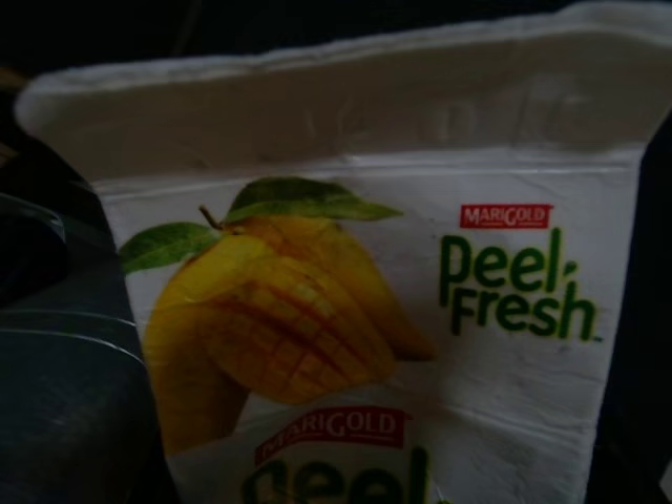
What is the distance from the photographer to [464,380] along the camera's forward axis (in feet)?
0.204

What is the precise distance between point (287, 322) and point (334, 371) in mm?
10

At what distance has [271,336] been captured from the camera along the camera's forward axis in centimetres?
6.1

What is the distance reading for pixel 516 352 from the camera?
0.198 ft

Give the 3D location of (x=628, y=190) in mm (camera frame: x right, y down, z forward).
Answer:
(40, -7, 57)

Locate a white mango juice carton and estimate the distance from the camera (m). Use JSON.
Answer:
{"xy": [399, 315], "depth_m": 0.062}

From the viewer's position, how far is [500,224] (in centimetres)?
5.8

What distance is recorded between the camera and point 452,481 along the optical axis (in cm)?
6.5

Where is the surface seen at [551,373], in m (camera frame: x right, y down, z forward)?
(0.031, 0.019, 0.060)

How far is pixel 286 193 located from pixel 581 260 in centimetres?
4.2

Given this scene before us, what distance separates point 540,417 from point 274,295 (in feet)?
0.141

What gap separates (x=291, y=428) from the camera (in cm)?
6.5

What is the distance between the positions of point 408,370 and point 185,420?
0.035 meters

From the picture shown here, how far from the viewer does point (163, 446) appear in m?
0.065

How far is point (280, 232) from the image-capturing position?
0.200 ft
